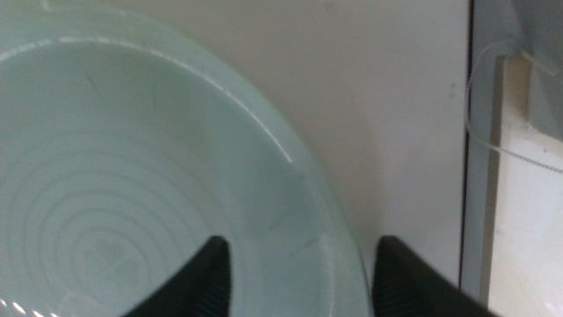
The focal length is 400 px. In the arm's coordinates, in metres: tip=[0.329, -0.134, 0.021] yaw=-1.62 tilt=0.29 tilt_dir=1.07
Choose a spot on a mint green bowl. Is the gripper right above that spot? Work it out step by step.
Mint green bowl: at (132, 194)
Where the gripper would land: (322, 223)
Offset right in the image ≈ -0.074 m
Offset up in the image ≈ 0.007 m
Image right, in the arm's axes = (cos(yaw), sin(yaw)) = (cos(-1.62), sin(-1.62)) = (-0.049, -0.999)
Image up, in the arm's axes = (-sin(yaw), cos(yaw)) = (0.999, -0.049)
Move = offset right × image right + offset up × image up = -0.074 × (-0.049, -0.999) + 0.007 × (0.999, -0.049) = (0.011, 0.074) m
Target = tip + move = (0.329, -0.134) + (0.011, 0.074) = (0.340, -0.060) m
Distance to move = √(0.011² + 0.074²) = 0.075 m
Lined up (within 0.02 m)? 0.075 ≥ 0.02, so no
